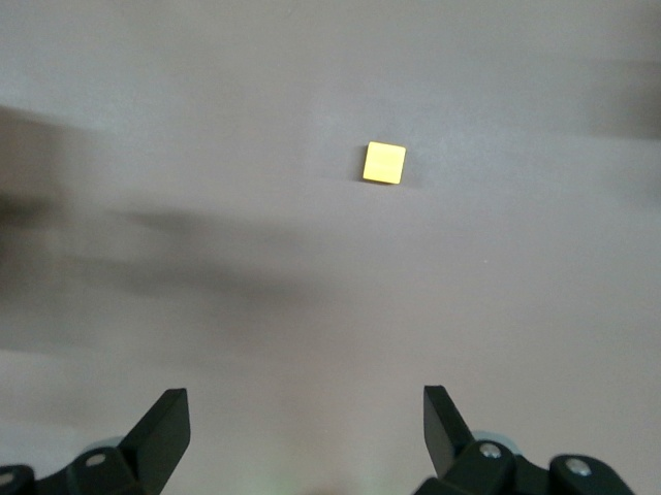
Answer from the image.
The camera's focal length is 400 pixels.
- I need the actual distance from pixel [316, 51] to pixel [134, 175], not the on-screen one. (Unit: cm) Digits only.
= 32.7
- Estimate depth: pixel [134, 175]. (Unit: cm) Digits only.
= 60.3
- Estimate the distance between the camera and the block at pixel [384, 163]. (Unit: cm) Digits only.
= 53.7
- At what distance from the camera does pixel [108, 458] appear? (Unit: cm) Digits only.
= 10.4
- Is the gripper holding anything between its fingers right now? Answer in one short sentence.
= No, there is nothing between its fingers.
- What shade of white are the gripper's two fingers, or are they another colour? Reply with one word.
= Black
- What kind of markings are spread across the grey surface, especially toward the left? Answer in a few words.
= Soft, blurry dark shadows
